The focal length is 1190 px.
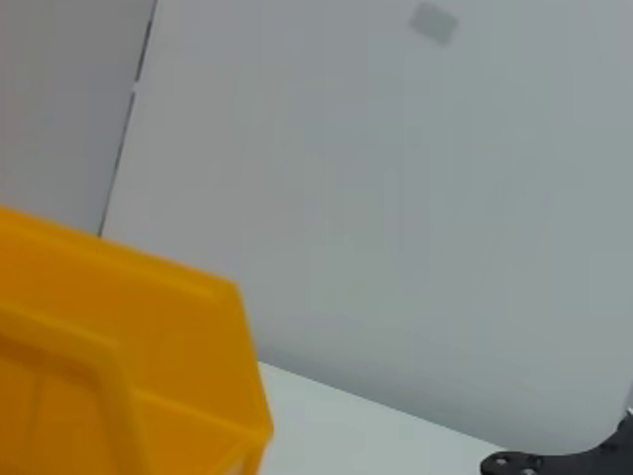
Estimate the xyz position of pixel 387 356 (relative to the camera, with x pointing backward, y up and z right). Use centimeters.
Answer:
(-86.5, -8.7, 5.2)

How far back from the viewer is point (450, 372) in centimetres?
85.9

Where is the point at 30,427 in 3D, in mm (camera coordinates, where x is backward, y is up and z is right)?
(-413, -66, -100)

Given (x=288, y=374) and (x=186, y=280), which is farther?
(x=288, y=374)

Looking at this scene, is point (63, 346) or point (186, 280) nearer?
point (63, 346)

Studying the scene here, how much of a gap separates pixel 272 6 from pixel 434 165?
6.27 inches

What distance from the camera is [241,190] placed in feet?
2.85

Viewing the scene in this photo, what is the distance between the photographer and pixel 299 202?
86.1 cm

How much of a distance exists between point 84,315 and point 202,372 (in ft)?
0.20

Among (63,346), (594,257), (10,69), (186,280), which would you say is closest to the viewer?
(63,346)

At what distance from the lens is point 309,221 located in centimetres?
86.2

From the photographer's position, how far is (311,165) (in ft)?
2.81

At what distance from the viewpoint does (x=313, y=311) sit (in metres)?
0.87

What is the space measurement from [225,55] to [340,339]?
0.22 m

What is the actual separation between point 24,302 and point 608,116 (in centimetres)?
44.1

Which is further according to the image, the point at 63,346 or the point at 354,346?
the point at 354,346

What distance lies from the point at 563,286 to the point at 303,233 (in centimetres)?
18.8

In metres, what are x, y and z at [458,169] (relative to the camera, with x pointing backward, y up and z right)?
(-0.837, 0.048, 0.099)

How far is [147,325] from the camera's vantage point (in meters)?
0.53

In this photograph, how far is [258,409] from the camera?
0.53 meters

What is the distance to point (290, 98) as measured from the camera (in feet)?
2.79

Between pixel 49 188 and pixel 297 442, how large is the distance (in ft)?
0.80

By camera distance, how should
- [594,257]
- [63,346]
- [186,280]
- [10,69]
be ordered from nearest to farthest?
1. [63,346]
2. [186,280]
3. [10,69]
4. [594,257]
